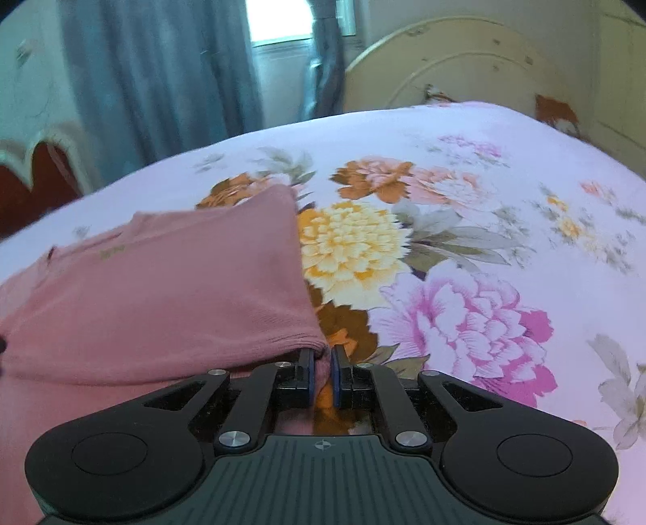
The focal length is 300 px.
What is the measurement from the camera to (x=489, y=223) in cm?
23.9

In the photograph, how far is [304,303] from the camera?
18.1 cm

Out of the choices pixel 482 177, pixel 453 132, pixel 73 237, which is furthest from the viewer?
pixel 453 132

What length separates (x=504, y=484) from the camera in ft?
0.12

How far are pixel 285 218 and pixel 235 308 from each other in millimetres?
116

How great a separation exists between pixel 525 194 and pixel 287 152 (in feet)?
1.06

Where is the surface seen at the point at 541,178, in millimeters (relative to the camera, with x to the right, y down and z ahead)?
(291, -132, 296)

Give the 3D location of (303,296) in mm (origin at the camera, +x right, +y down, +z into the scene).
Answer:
(-9, 11, 192)

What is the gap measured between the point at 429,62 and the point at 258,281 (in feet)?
5.01

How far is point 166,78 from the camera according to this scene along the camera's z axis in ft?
3.12

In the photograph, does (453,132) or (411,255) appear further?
(453,132)

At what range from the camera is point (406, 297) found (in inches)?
7.64

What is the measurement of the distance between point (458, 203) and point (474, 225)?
1.55 inches

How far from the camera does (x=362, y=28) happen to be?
41.68 inches

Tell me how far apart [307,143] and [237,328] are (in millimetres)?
353

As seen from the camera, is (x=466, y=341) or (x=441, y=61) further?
(x=441, y=61)

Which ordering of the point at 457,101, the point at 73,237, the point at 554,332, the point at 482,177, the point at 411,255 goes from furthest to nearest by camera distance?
the point at 457,101
the point at 73,237
the point at 482,177
the point at 411,255
the point at 554,332

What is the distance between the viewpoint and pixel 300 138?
0.45 m

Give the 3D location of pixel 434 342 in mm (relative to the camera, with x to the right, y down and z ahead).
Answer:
(68, 36, 163)

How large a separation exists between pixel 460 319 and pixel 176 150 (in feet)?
4.56

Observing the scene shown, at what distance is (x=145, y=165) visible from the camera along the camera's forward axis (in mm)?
1169

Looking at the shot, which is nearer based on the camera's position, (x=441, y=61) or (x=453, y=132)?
(x=453, y=132)

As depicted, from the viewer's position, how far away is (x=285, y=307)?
17.0 centimetres
